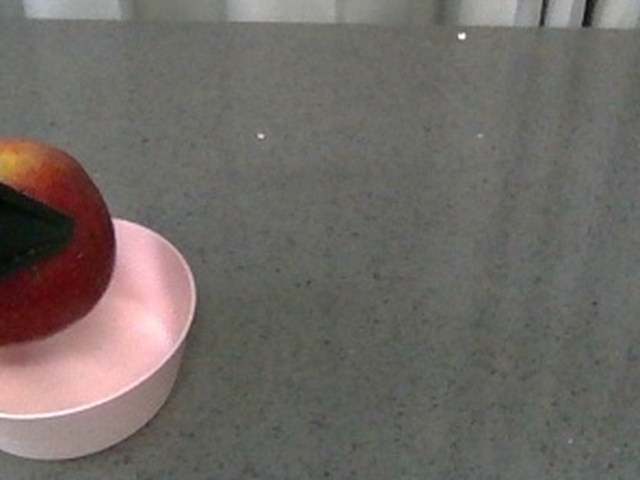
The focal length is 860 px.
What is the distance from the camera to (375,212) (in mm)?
511

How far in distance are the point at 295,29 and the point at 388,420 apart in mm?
414

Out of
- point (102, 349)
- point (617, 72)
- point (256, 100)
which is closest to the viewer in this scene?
point (102, 349)

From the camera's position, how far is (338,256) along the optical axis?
1.574 ft

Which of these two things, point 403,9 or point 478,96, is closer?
point 478,96

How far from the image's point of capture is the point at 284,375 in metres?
0.411

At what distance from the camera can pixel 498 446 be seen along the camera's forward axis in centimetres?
38.6

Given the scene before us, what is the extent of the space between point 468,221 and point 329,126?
0.130 m

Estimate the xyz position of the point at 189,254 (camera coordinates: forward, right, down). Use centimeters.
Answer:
(47.6, -7.3, 0.7)

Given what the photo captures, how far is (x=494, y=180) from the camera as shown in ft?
1.779

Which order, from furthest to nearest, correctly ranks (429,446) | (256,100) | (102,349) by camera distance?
(256,100), (102,349), (429,446)

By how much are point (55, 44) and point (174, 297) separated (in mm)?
357

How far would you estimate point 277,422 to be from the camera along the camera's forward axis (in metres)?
0.390

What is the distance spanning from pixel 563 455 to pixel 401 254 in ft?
0.468

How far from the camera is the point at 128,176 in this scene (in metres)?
0.532

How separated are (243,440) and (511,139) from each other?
0.300 meters

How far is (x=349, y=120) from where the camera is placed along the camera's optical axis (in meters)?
0.594

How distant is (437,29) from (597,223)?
0.906 feet

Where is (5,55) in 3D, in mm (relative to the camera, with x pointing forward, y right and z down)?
(656, -249, -146)

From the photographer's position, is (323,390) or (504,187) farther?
(504,187)

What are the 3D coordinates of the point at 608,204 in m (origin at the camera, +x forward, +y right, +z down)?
(0.526, 0.172, -0.022)

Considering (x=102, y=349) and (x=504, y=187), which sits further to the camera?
(x=504, y=187)

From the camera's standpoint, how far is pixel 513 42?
0.705 meters
